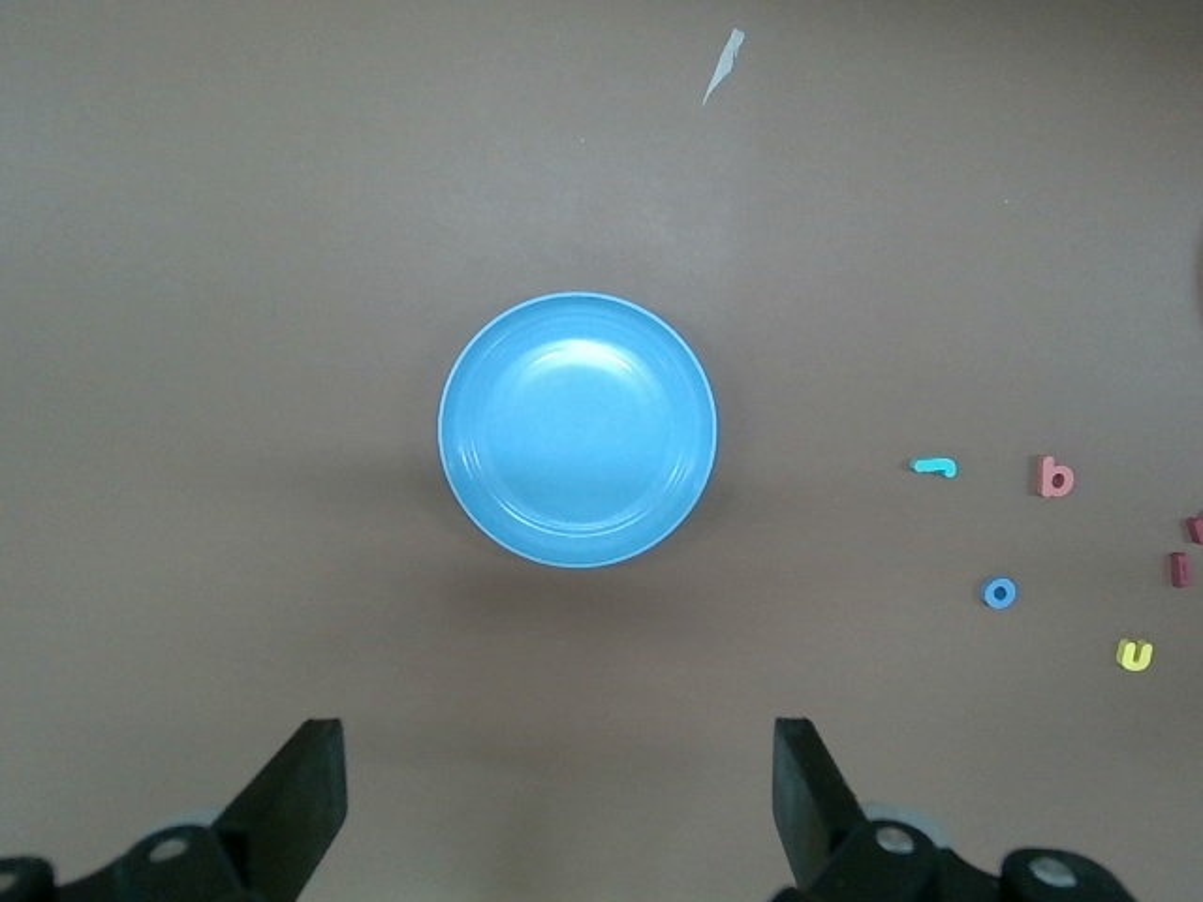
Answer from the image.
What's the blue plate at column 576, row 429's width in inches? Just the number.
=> 7.8
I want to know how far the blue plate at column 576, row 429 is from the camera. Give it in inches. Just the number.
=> 21.1
